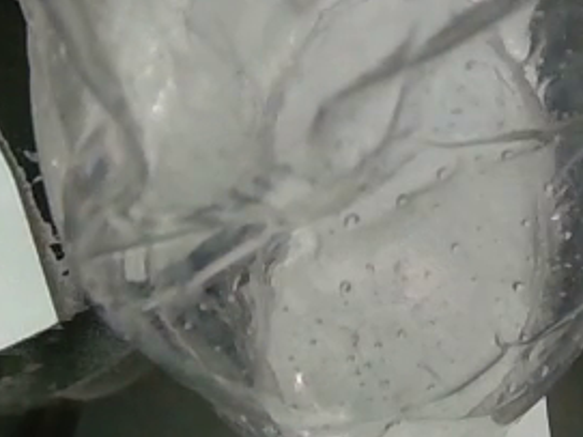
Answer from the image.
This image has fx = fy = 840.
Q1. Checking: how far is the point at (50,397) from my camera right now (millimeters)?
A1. 71 mm

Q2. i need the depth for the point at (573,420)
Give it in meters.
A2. 0.112 m

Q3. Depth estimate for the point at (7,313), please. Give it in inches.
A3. 17.0 in

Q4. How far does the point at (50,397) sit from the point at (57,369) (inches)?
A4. 0.4 in

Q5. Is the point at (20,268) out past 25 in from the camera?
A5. no

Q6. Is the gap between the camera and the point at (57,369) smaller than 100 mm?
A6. yes

